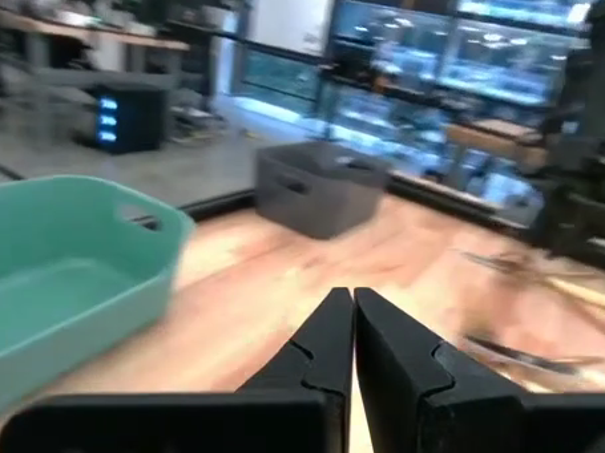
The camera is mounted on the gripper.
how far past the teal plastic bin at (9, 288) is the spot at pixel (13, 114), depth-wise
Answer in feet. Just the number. 9.3
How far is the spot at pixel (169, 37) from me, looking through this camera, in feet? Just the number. 11.2
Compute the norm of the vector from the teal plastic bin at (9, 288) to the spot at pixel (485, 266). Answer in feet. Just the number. 1.7
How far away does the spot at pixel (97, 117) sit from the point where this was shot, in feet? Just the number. 10.1
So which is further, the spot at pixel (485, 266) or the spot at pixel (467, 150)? spot at pixel (467, 150)
